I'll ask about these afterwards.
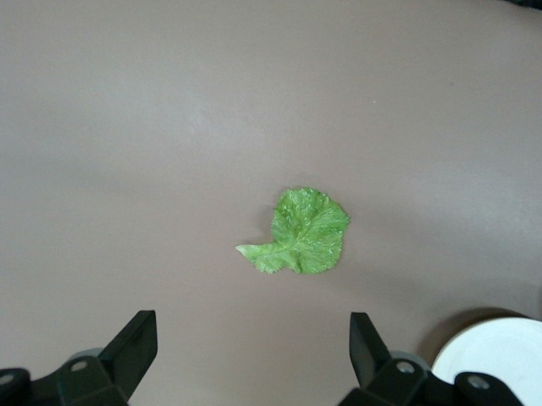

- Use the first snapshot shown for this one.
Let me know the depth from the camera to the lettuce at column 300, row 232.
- About 0.488m.
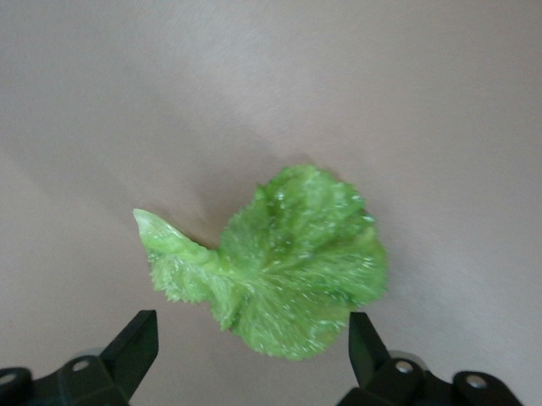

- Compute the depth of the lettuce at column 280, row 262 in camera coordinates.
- About 0.218m.
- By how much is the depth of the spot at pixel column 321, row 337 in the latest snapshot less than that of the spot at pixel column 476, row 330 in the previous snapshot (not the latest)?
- 0.247m.
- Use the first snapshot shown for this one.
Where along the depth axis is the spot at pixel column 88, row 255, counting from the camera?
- About 0.530m.
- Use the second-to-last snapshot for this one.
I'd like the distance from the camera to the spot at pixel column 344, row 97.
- About 0.468m.
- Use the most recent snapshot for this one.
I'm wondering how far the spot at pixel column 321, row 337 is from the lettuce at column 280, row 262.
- About 0.060m.
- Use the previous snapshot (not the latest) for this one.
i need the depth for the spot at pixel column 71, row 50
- About 0.494m.
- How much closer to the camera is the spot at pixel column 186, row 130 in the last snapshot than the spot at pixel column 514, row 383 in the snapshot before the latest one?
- 0.272m.
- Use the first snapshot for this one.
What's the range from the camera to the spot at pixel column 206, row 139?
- About 0.492m.
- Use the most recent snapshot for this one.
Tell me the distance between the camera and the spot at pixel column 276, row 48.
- About 0.201m.
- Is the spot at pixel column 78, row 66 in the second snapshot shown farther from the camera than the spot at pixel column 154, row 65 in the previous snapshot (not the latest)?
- No.
